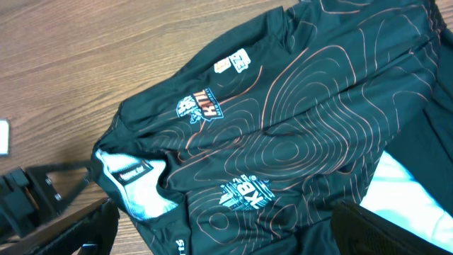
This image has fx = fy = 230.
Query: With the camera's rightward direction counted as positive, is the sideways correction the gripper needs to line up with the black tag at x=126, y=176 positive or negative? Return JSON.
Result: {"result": "negative"}
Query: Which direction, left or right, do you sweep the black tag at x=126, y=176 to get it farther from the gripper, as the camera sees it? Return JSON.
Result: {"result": "left"}
